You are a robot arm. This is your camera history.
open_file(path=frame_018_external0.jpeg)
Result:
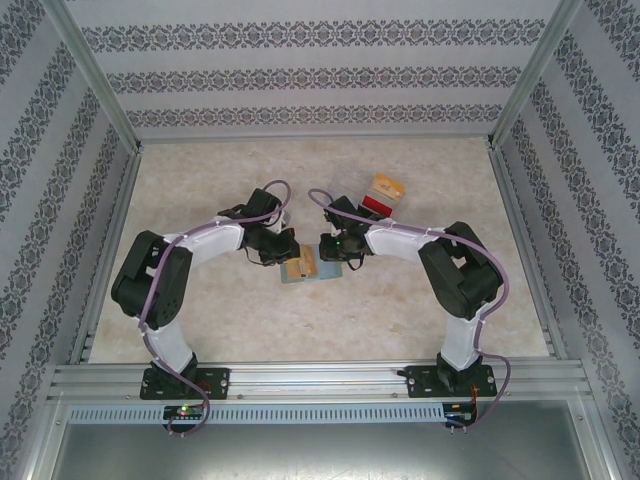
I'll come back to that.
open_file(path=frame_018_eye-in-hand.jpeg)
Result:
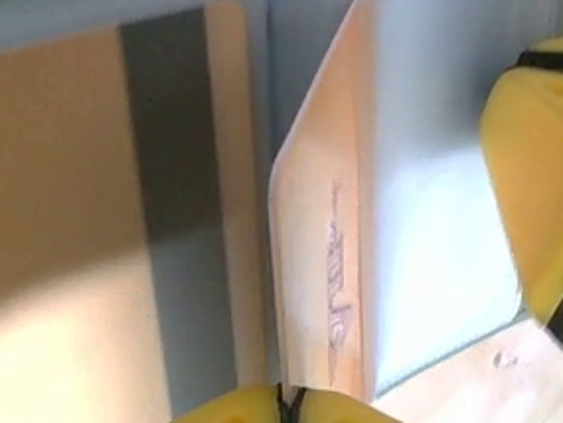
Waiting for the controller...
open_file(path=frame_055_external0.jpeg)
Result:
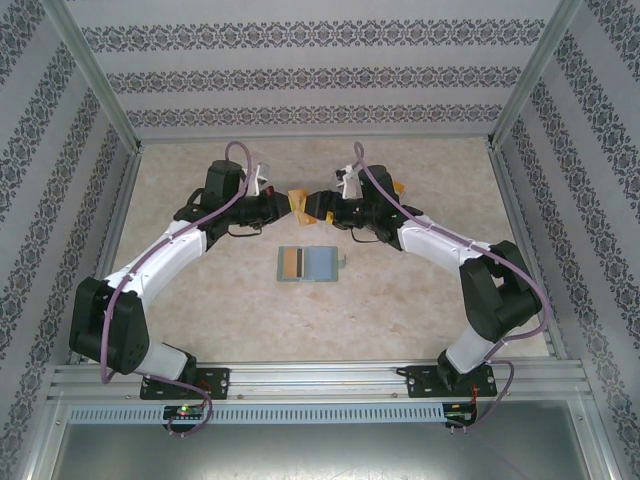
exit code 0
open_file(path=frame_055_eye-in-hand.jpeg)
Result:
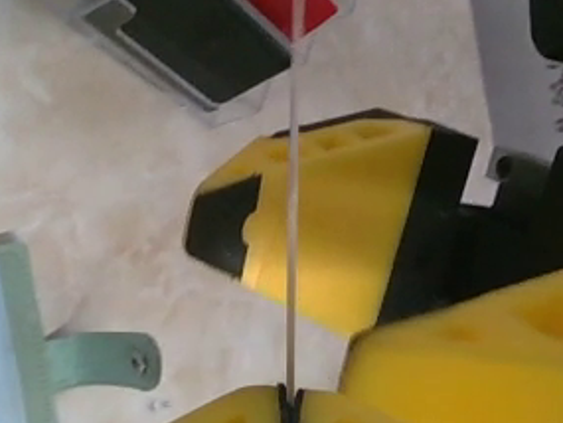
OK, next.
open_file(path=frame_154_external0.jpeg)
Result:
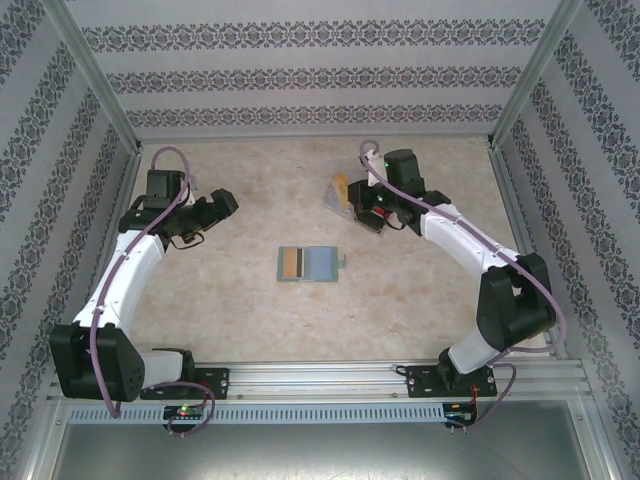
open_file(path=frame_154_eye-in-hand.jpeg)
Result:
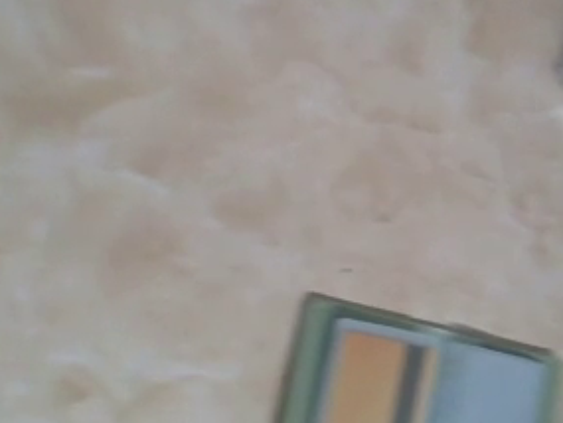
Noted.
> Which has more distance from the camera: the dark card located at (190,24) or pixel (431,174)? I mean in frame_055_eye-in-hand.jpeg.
It's the dark card located at (190,24).
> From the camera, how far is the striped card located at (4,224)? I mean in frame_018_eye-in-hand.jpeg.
About 0.099 m from the camera.
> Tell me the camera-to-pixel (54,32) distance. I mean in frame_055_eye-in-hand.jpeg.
I'd estimate 0.322 m.
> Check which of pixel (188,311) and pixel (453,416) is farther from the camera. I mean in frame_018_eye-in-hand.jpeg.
Pixel (453,416) is farther.
